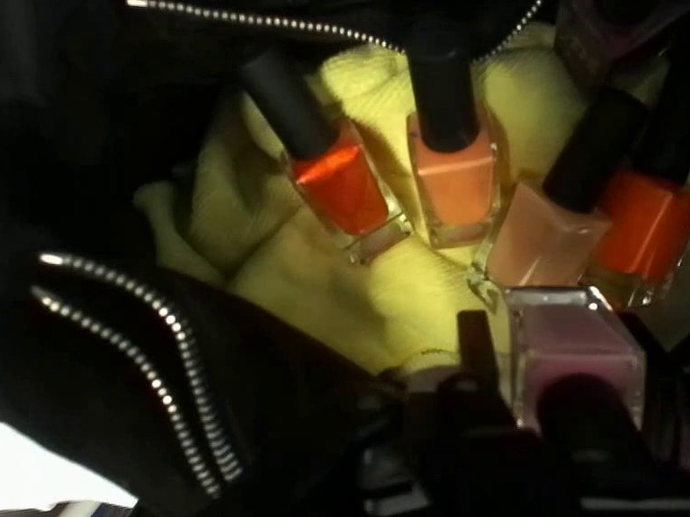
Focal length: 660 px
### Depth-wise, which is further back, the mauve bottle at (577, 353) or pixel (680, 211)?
Pixel (680, 211) is further away.

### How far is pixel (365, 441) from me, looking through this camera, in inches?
Somewhere near 4.3 inches.

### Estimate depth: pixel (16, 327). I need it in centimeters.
It's 13.8 centimeters away.

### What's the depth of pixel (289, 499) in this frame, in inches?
Pixel (289, 499) sits about 3.8 inches away.

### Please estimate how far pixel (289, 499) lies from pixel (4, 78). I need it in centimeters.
About 10.4 centimeters apart.

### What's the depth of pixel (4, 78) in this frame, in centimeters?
It's about 14.3 centimeters away.

